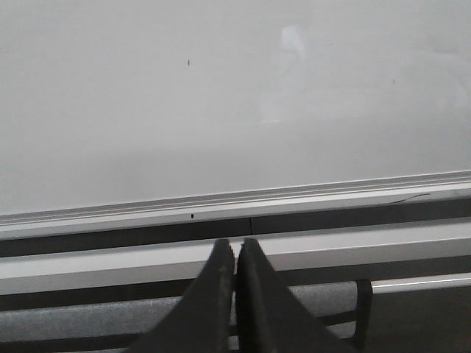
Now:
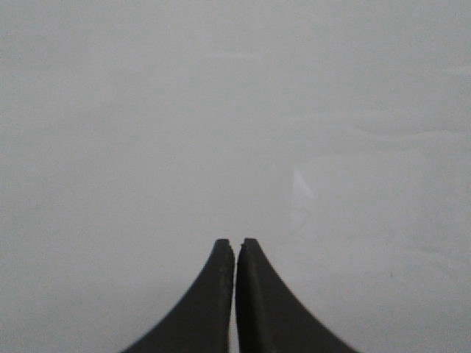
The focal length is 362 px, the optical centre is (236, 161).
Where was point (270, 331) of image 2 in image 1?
on the gripper
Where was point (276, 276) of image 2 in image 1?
on the gripper
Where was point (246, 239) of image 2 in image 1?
on the gripper
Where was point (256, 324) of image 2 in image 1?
on the gripper
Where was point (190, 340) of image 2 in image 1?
on the gripper
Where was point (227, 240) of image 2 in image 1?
on the gripper
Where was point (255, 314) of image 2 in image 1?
on the gripper
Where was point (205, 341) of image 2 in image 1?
on the gripper
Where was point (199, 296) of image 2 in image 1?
on the gripper
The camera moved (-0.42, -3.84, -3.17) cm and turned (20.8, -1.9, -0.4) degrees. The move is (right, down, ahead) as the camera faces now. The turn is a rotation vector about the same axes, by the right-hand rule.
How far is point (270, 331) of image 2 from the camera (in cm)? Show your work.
Match in image 1: it moves with the camera, so can't triangulate
Estimated depth ≈ 6.8 cm
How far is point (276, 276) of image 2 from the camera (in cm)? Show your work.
Match in image 1: it moves with the camera, so can't triangulate
Estimated depth ≈ 9.1 cm
